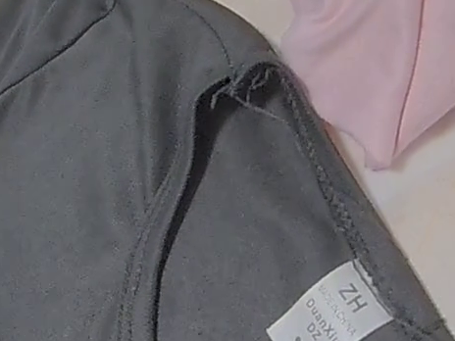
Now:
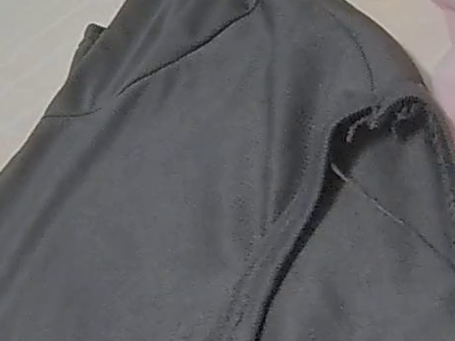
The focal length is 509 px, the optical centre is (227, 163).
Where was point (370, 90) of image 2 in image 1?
[226, 64]
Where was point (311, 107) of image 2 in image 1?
[175, 89]
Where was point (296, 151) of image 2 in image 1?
[166, 130]
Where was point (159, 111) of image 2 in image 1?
[30, 116]
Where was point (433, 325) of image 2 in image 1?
[313, 254]
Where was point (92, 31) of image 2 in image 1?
out of view
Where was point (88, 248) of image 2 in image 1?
out of view
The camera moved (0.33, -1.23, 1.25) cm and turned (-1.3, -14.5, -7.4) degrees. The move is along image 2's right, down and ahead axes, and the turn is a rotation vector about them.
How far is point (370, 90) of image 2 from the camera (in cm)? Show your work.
In image 1: (226, 64)
Lens distortion: small
With the camera's turn undone = (226, 64) rotated by (1.3, 14.5, 7.4) degrees = (372, 57)
Shift in y = 57 - 90 = -33 px
Pixels from centre = 57 - 163 = -106 px
Depth = (focal length * move down - pixels from centre * move ahead) / shift = (509 * (-1.23) - (-106) * 1.25) / (-33) = (-626.07 - (-132.5)) / (-33) = -493.57 / (-33) = 15.0 cm
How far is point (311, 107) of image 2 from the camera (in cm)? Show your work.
In image 1: (175, 89)
Lens distortion: small
With the camera's turn undone = (175, 89) rotated by (1.3, 14.5, 7.4) degrees = (315, 79)
Shift in y = 79 - 107 = -28 px
Pixels from centre = 79 - 163 = -84 px
Depth = (focal length * move down - pixels from centre * move ahead) / shift = (509 * (-1.23) - (-84) * 1.25) / (-28) = (-626.07 - (-105)) / (-28) = -521.07 / (-28) = 18.6 cm
